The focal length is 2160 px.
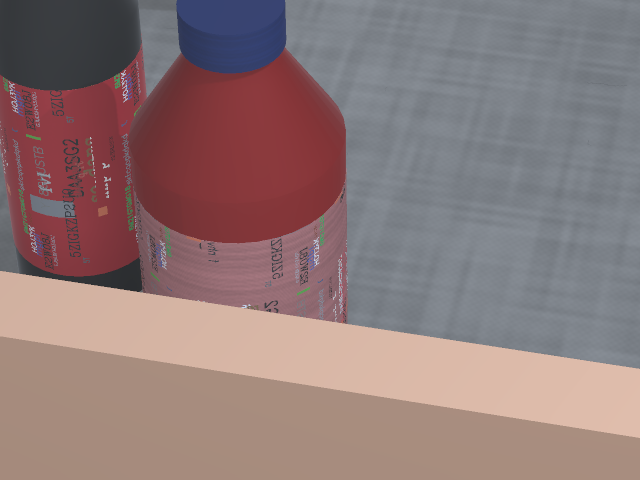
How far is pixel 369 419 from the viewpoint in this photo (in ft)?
1.516

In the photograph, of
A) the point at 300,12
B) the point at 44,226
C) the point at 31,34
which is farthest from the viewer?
the point at 300,12

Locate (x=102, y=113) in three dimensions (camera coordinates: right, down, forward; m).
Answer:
(-0.068, -0.039, 0.671)

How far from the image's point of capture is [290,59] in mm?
610

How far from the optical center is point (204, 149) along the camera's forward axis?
0.600 metres

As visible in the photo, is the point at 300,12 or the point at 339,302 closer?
the point at 339,302

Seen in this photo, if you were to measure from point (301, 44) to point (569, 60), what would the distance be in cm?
10.3

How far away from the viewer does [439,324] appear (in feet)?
2.345

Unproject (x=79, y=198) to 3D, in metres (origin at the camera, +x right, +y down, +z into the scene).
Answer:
(-0.077, -0.013, 0.690)

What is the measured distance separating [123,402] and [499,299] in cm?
26.8

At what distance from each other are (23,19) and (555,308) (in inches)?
7.97

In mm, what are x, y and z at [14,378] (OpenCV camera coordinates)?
(-68, 31, 480)

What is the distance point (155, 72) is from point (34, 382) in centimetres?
35.3

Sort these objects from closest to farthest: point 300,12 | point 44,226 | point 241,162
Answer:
point 241,162
point 44,226
point 300,12

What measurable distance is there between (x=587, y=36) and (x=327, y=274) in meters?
0.236

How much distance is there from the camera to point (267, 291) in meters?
0.626

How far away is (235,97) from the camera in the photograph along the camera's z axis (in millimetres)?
597

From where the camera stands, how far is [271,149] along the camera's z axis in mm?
601

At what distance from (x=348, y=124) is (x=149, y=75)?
0.081m

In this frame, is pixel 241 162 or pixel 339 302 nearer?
pixel 241 162

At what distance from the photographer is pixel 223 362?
465mm

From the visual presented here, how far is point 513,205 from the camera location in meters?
0.759
